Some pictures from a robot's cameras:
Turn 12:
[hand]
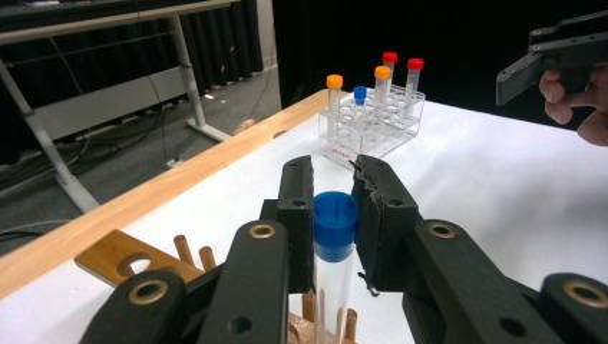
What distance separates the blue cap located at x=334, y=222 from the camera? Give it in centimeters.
9.0 centimeters
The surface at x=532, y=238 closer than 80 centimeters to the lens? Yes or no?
Yes
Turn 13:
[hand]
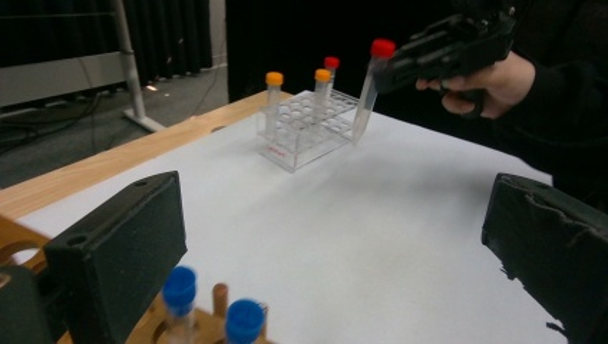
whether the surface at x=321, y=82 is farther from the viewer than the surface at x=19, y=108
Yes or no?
No
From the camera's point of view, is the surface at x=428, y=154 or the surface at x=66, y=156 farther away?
The surface at x=66, y=156
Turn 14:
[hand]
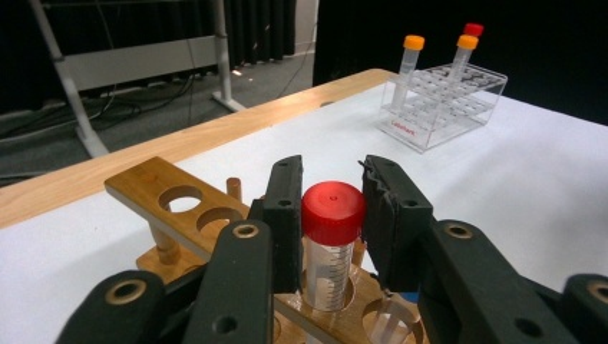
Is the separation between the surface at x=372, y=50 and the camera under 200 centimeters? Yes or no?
Yes
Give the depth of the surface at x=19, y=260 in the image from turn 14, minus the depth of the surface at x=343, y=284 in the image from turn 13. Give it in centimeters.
-6.9 centimeters
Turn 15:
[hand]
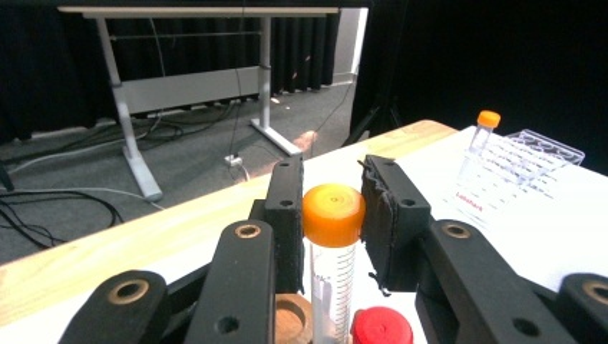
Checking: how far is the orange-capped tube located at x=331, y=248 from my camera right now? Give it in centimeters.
9.8 centimeters
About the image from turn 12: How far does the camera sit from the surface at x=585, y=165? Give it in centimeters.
43.2 centimeters
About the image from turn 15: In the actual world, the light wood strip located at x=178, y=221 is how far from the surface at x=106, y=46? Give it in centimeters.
121.3 centimeters
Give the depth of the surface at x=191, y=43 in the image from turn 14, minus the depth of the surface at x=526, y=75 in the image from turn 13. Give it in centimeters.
132.1 centimeters
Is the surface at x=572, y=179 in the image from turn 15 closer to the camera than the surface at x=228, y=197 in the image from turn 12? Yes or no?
No
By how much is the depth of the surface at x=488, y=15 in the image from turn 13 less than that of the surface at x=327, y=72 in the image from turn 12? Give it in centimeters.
129.3 centimeters
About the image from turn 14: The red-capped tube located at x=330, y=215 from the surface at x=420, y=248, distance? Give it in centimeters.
2.5 centimeters
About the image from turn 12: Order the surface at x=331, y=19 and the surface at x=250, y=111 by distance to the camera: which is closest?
The surface at x=331, y=19
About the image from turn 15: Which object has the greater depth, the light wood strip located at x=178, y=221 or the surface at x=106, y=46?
The surface at x=106, y=46
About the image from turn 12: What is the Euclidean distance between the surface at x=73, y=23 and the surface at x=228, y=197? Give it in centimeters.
85.0 centimeters
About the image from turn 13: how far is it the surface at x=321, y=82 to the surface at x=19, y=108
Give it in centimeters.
207.6 centimeters
